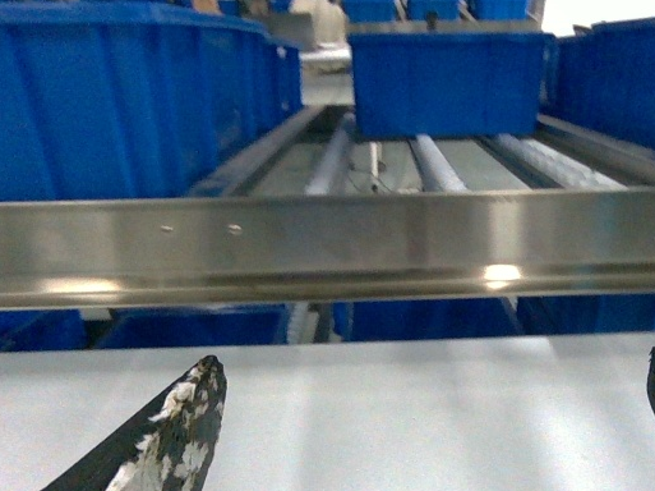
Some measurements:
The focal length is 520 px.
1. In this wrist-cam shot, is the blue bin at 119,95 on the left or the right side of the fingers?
Left
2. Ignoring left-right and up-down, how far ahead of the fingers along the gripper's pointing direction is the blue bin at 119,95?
Approx. 33.3 centimetres
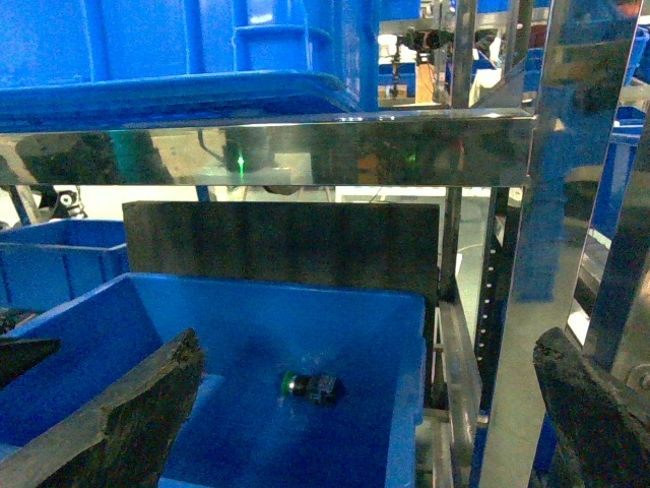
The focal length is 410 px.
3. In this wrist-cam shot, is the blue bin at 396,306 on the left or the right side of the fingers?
Right
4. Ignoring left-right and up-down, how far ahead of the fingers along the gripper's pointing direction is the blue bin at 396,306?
Approx. 35.6 centimetres
